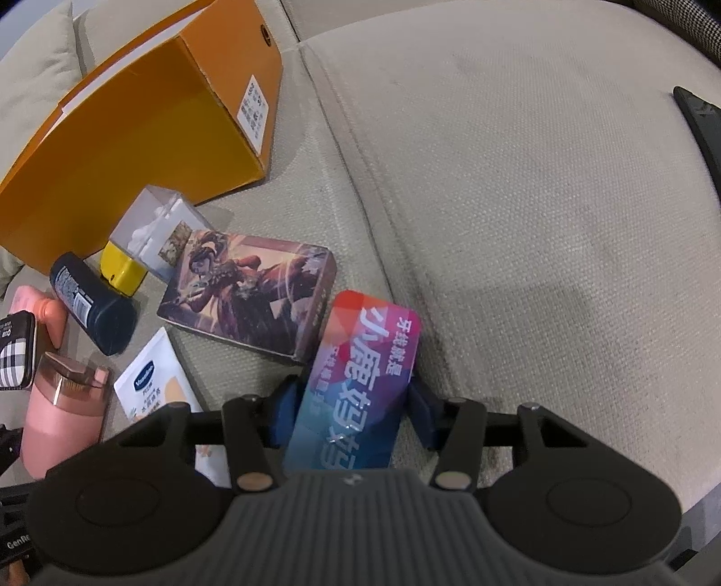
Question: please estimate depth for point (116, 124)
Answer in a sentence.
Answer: Relative to the camera, point (116, 124) sits at a depth of 0.140 meters.

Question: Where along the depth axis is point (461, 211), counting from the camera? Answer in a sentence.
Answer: Relative to the camera, point (461, 211) sits at a depth of 0.168 meters.

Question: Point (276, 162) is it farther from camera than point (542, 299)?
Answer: Yes

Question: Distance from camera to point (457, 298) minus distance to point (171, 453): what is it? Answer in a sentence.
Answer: Taking point (171, 453) as the reference, point (457, 298) is farther away by 0.091 meters.

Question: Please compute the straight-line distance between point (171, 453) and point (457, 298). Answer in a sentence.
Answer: Measured point to point, point (171, 453) and point (457, 298) are 0.131 meters apart.

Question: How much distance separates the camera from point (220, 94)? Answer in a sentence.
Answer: The camera is separated from point (220, 94) by 0.148 meters.

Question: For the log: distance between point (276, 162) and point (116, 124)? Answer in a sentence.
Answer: Point (276, 162) and point (116, 124) sit about 0.117 meters from each other.

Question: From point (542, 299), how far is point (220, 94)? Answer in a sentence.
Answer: As the crow flies, point (542, 299) to point (220, 94) is 0.196 meters.

